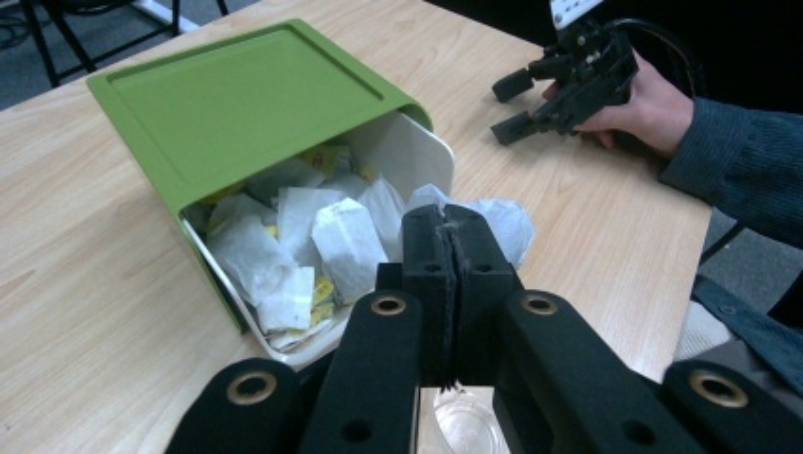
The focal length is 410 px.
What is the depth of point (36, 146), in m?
0.365
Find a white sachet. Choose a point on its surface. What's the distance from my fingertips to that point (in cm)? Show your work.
Where the fingertips would meet: pixel (436, 254), depth ≈ 11.4 cm
White sachet: pixel (343, 231), depth ≈ 25.5 cm
Forward = object depth − fingertip depth = 25.5 − 11.4 = 14.1 cm
Right of the fingertips ≈ -4.5 cm
Down from the fingertips ≈ -0.5 cm
Total distance = √(forward² + right² + down²) = √(14.1² + (-4.5)² + (-0.5)²) = 14.8 cm
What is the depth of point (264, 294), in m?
0.229
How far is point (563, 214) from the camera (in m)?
0.364
